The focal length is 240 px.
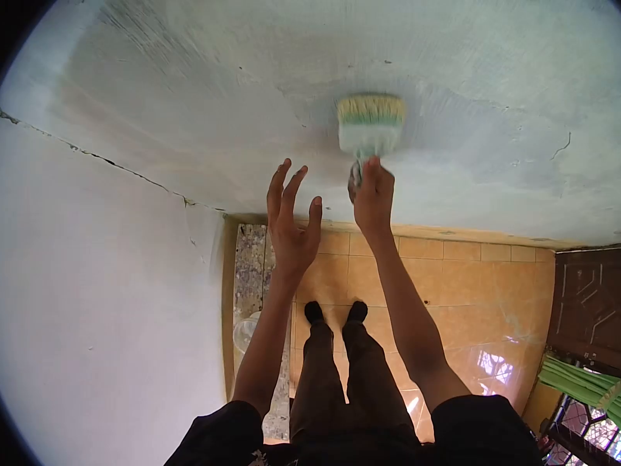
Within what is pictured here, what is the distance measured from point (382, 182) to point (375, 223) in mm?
60

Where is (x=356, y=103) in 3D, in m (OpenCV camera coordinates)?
(0.045, -0.135, 0.220)

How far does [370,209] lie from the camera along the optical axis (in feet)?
1.045

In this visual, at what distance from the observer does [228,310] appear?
38.41 inches

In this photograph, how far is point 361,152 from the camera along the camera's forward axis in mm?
277

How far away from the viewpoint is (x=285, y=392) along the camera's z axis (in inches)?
34.51

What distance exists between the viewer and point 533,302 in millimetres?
1123

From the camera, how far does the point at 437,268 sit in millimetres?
1317

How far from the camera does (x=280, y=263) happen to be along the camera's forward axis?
0.354m

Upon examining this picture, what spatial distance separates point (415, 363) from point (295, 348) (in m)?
1.130

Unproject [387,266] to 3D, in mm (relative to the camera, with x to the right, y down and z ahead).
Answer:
(116, 50, 344)

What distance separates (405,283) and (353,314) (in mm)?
1074

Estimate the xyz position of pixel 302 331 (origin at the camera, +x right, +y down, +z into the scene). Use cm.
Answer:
(-5.6, 58.8, 135.1)

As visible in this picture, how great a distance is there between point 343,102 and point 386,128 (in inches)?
2.26

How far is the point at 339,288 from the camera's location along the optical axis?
139.0 cm

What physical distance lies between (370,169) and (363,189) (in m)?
0.031

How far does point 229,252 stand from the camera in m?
1.089

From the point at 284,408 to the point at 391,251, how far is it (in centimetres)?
96.0
